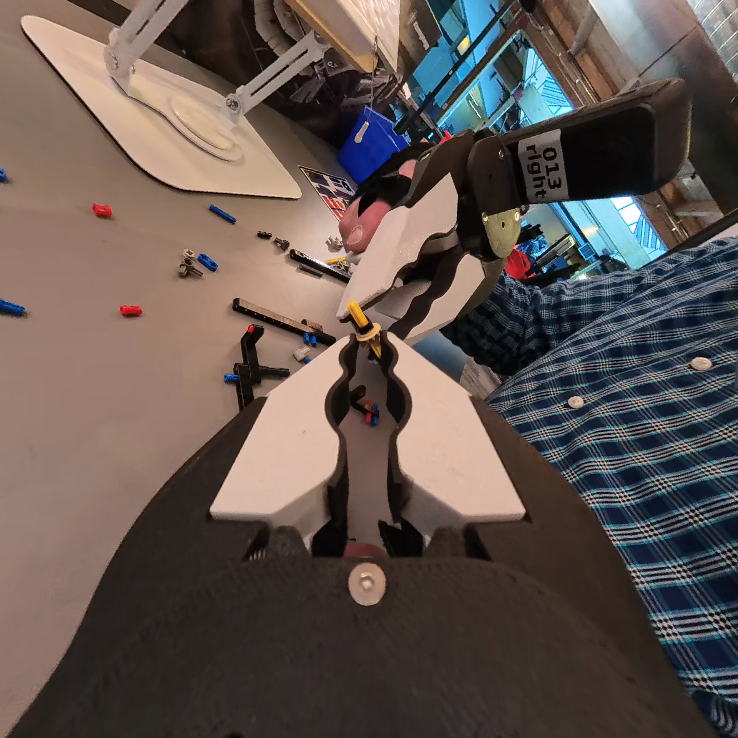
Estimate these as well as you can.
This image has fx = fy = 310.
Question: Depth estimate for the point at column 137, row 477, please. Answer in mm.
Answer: 152 mm

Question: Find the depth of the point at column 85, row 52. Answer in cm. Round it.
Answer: 27 cm

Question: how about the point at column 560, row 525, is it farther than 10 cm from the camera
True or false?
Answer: false

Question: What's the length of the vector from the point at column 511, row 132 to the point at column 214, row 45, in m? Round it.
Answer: 0.45 m

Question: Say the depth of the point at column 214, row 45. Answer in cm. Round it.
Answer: 41 cm

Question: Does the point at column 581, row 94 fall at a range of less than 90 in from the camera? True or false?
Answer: false

